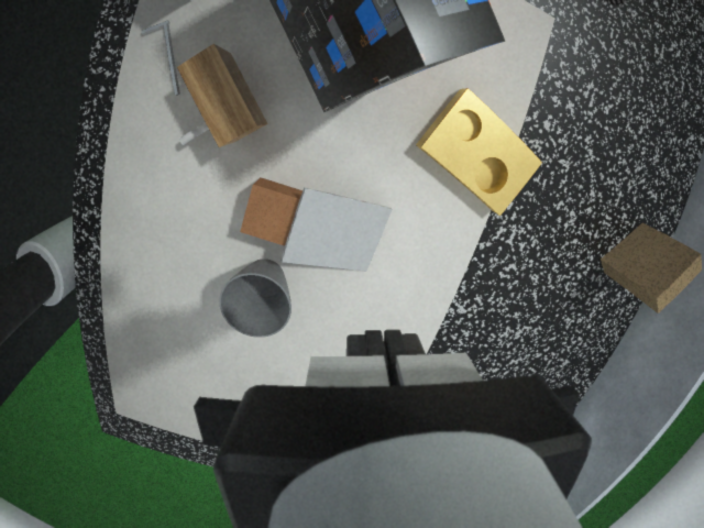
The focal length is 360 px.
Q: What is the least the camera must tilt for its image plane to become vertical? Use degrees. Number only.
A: 66
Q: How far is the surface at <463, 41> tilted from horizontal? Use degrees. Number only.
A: 13
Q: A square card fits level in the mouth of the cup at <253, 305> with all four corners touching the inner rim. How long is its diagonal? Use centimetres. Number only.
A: 6.4
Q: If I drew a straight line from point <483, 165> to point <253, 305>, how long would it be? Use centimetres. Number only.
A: 27.2
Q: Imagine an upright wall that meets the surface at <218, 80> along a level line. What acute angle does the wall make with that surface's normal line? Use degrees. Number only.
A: 0
